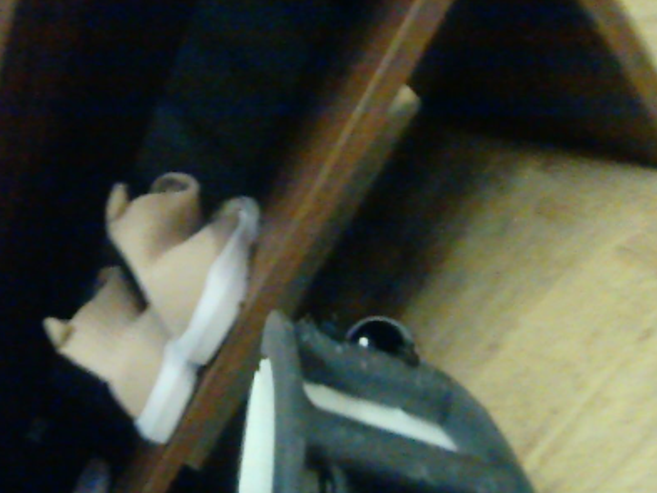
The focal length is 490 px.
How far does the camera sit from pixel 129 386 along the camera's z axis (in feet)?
0.769

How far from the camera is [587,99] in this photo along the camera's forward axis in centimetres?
22.9

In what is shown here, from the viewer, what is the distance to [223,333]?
22.1 centimetres

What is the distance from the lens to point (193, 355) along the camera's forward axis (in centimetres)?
22.4
